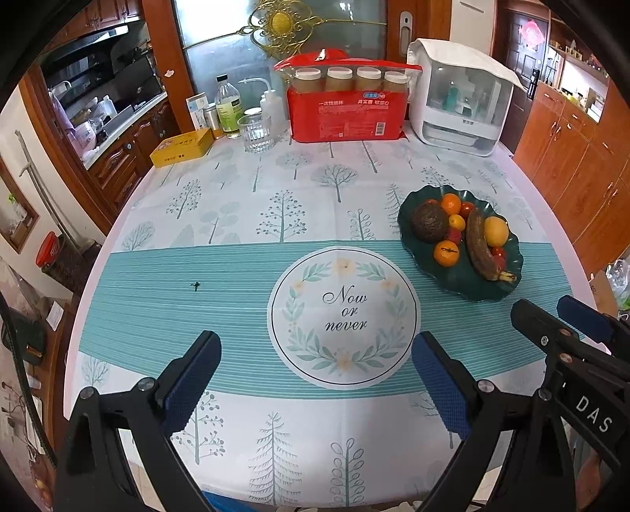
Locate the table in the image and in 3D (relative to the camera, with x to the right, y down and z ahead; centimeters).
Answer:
(244, 197), at (-13.4, -13.6, 44.6)

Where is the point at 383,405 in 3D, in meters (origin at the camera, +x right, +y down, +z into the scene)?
(0.081, 0.160, 0.241)

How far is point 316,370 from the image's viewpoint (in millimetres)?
270

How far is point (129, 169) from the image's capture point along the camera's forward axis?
1164mm

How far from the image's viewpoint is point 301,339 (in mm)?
292

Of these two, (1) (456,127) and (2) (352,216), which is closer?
(2) (352,216)

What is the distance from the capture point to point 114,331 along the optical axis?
0.30m

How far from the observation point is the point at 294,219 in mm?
405

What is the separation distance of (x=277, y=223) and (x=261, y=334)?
189mm

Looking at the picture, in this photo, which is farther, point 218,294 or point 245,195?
point 245,195

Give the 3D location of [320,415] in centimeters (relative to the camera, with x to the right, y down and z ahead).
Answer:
(0.8, 16.9, 23.9)

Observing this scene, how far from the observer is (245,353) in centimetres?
28.5

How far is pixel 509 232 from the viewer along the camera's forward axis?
1.104ft

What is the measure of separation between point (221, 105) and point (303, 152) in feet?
0.93

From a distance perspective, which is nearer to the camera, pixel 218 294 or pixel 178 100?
pixel 218 294

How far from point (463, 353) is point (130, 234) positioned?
652mm

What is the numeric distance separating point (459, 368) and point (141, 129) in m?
1.99

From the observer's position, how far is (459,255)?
1.099 ft
